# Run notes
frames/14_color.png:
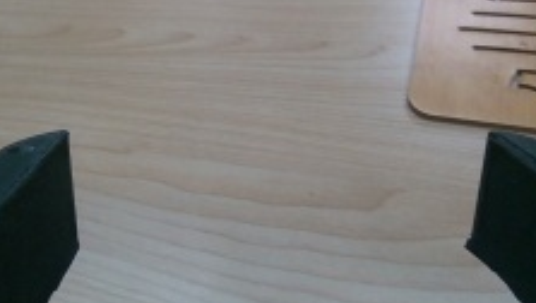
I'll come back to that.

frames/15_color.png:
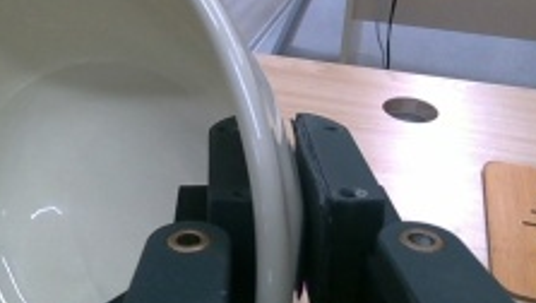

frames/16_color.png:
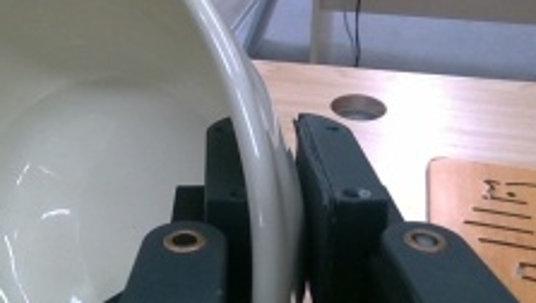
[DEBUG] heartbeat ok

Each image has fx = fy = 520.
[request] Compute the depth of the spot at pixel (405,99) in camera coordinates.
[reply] 19.3 inches
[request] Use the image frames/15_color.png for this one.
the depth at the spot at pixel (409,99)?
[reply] 20.0 inches
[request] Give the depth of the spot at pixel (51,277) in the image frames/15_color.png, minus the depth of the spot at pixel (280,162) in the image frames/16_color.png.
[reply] 3.3 inches
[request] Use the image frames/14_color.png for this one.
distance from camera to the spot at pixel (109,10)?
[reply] 14.0 inches
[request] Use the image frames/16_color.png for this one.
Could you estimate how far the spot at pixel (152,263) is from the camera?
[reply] 2.6 inches
